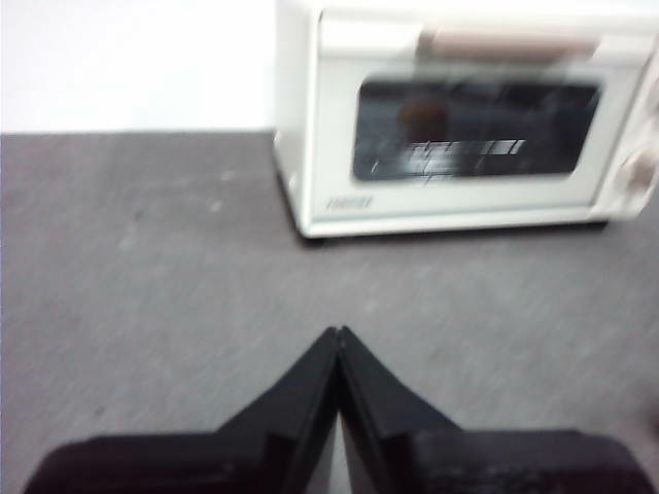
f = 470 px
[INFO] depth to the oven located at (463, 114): 39 cm
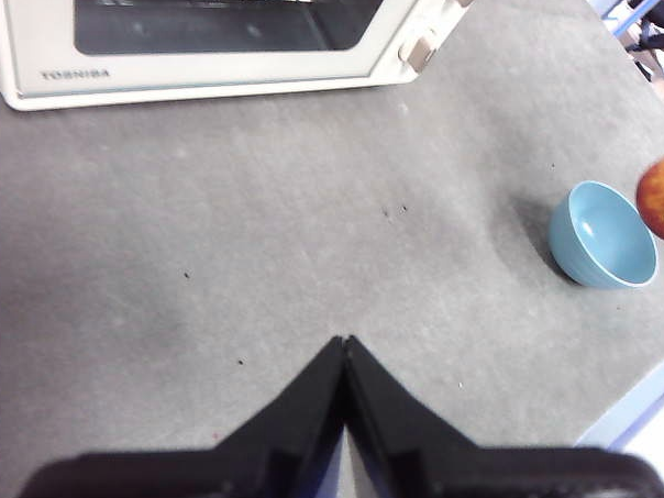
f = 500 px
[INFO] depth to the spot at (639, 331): 53 cm
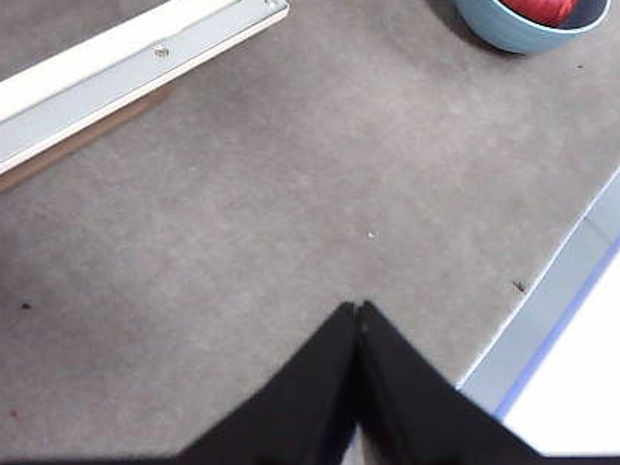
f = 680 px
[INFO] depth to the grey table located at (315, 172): 41 cm
